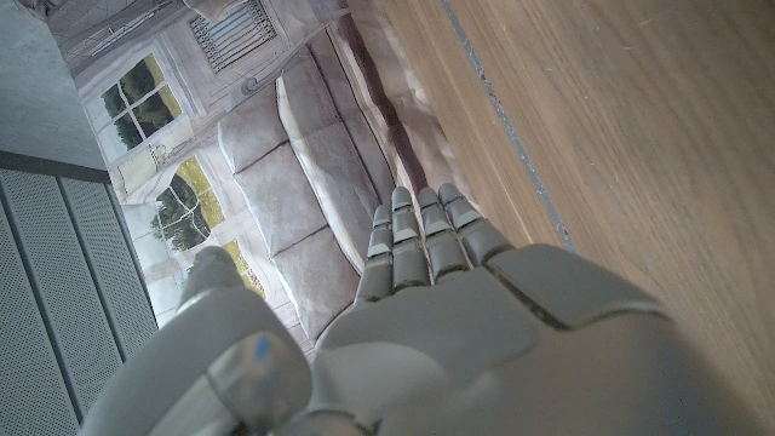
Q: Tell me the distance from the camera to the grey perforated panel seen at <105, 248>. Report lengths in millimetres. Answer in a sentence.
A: The grey perforated panel seen at <105, 248> appears at a camera distance of 1299 mm.
